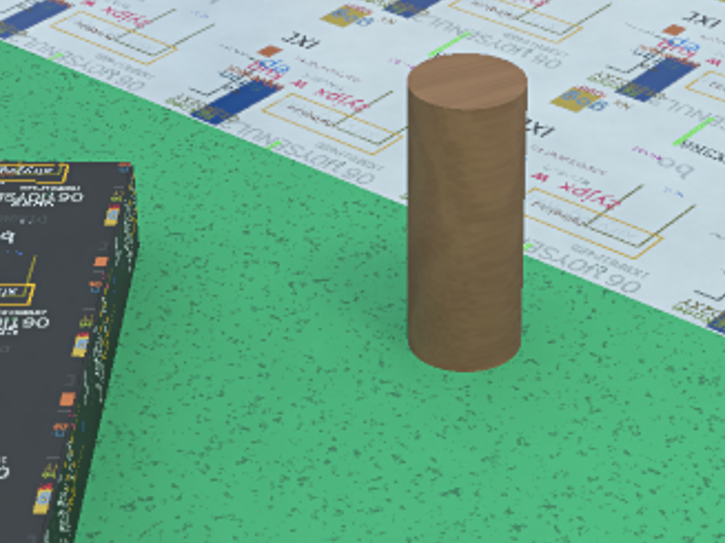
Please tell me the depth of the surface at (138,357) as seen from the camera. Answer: 72.9 cm, roughly.
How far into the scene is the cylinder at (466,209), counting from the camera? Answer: I'd estimate 69.0 cm.
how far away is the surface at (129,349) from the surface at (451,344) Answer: 9.8 cm
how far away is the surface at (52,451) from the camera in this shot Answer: It's roughly 63.7 cm from the lens.
